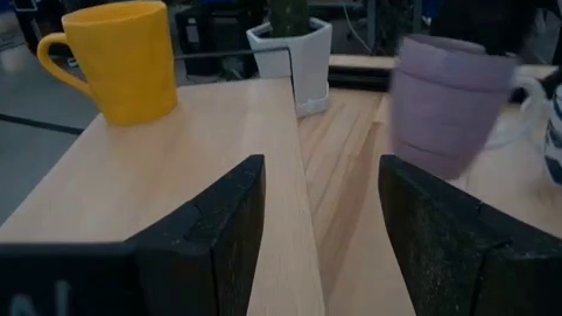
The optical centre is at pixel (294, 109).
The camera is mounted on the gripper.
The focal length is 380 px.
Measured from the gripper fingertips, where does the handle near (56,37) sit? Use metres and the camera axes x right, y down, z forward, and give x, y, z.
(-0.214, -0.081, 0.212)
